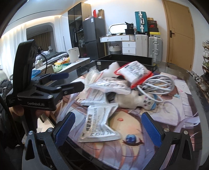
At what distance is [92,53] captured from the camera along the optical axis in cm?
232.0

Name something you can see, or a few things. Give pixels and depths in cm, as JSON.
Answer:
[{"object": "white packet", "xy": [99, 129], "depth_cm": 11.8}]

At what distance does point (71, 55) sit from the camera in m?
1.033

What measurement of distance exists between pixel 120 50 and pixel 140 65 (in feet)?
7.112

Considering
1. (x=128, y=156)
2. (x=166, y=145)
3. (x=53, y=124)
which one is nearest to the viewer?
(x=166, y=145)

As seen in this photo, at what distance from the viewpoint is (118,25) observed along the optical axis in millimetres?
1770

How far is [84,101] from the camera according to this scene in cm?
18.7

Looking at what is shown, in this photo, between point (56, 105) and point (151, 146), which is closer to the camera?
point (151, 146)

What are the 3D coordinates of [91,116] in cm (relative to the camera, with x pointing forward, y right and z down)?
(14.6, -3.3, 4.9)

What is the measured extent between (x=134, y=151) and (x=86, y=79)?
22.2 cm

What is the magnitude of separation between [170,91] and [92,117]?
149mm

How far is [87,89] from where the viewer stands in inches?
7.95

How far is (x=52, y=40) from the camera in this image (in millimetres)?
2924

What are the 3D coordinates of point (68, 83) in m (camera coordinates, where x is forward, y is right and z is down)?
(0.121, -0.067, -0.011)

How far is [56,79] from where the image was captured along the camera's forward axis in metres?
0.190

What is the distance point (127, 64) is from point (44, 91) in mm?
174

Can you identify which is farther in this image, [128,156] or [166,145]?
[128,156]

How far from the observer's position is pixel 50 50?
9.756 feet
